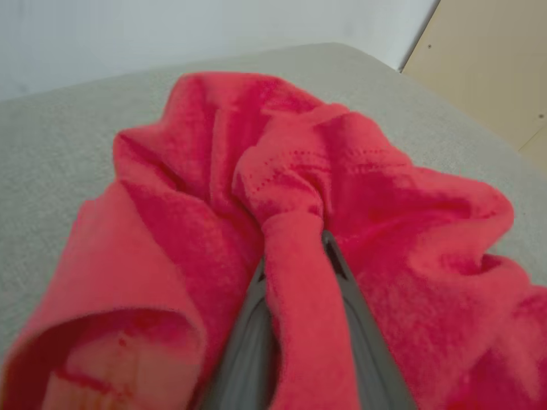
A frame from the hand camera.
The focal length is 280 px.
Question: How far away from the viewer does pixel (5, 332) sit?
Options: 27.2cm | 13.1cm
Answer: 13.1cm

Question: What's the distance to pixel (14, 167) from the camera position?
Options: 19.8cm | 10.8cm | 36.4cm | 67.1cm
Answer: 19.8cm

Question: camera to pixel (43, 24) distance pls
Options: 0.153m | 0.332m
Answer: 0.332m

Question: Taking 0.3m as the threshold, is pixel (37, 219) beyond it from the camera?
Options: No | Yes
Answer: No

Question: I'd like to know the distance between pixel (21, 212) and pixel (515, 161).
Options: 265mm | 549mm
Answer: 549mm

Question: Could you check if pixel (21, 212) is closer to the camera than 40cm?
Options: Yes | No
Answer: Yes

